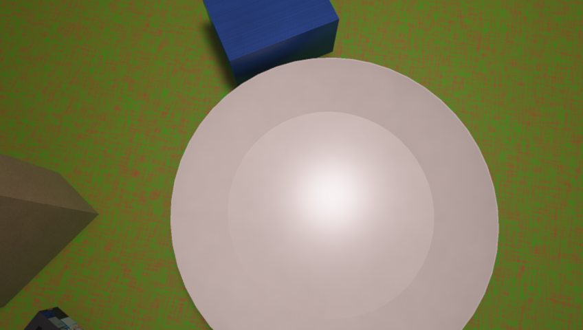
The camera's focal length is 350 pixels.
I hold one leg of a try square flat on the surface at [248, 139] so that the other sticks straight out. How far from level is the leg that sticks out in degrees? 61°.
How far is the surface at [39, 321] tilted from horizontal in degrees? 0°.
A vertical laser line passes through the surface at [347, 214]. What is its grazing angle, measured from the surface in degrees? 90°.
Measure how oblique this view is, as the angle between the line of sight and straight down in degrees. 14°.
